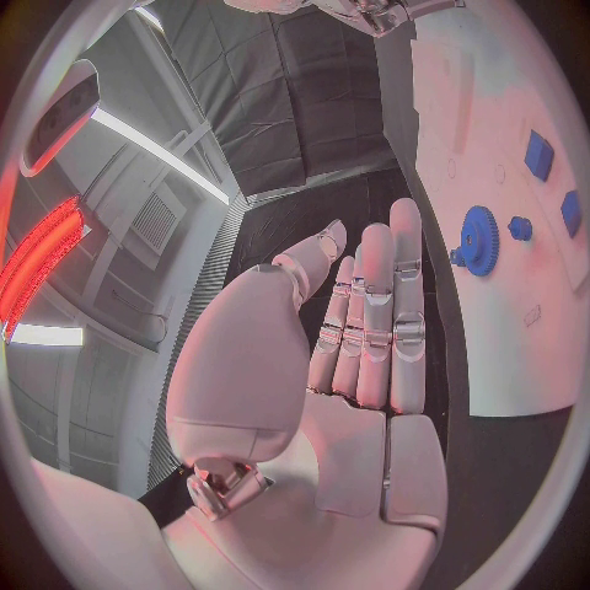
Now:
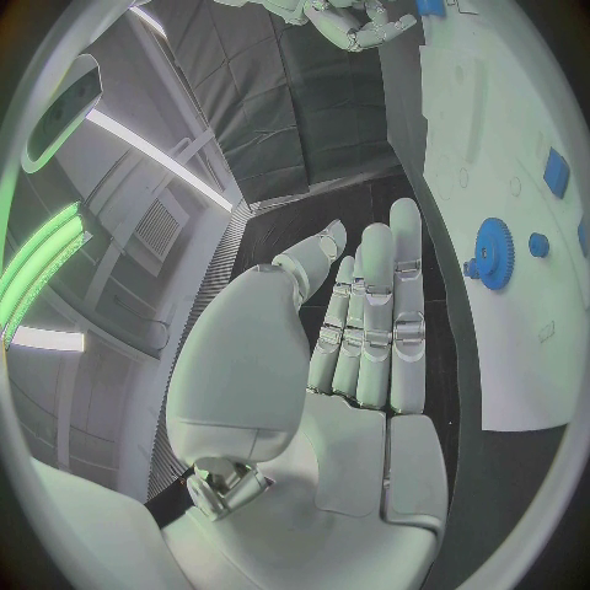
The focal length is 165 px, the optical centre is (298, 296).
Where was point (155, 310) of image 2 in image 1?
[153, 303]
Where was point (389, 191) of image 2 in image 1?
[385, 184]
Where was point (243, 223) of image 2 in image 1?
[241, 215]
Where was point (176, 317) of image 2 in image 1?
[174, 310]
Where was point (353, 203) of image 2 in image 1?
[349, 196]
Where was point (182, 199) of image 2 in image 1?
[179, 192]
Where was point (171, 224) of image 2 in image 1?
[168, 217]
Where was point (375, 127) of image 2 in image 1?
[372, 120]
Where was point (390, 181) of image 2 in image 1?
[386, 174]
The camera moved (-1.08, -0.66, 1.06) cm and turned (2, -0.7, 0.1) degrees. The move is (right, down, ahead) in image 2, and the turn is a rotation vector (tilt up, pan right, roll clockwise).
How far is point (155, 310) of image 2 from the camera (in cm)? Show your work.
Same point in image 1: (153, 303)
Lens distortion: too large to triangulate
Estimated depth: about 147.3 cm
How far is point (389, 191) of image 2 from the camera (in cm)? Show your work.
Same point in image 1: (385, 184)
Lens distortion: too large to triangulate
Estimated depth: about 90.1 cm
